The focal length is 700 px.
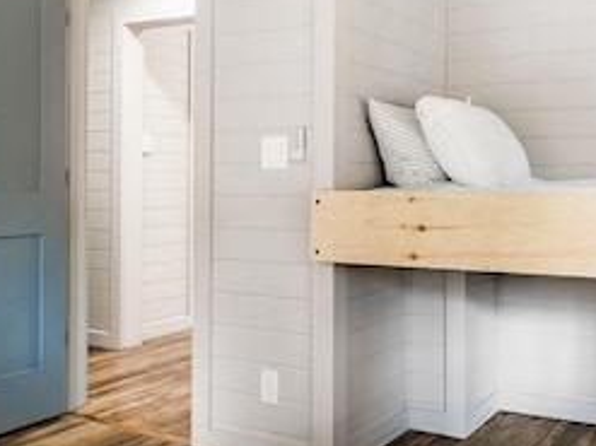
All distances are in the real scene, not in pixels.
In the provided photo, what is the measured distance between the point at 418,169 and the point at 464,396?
0.99m

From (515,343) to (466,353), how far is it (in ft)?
1.07

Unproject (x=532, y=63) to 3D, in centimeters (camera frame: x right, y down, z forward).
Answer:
(101, -69, 286)

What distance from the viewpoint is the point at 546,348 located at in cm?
291

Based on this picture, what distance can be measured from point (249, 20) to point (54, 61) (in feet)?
3.17

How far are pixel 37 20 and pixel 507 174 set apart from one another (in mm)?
2005

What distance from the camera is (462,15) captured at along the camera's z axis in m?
3.04

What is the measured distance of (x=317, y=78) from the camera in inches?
95.9

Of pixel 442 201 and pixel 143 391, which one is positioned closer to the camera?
pixel 442 201

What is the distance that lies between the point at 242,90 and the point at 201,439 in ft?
4.37

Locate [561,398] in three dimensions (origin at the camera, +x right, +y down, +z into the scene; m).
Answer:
(1.12, 0.75, 2.87)

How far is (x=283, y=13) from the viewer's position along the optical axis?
8.26ft

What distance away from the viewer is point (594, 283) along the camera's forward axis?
2.75 m

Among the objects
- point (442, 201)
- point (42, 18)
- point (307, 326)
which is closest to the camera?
point (442, 201)

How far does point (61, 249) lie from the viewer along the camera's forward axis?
10.6ft

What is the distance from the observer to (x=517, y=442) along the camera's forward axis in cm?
268

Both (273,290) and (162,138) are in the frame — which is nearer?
(273,290)

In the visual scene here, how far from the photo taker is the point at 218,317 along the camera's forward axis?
277 centimetres

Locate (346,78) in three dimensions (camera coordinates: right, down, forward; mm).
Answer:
(180, -510, 2445)

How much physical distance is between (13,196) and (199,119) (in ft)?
2.75

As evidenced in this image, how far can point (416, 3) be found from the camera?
9.38ft

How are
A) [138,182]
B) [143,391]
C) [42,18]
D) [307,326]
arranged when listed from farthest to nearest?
[138,182] > [143,391] > [42,18] > [307,326]

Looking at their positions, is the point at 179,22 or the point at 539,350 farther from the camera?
the point at 179,22
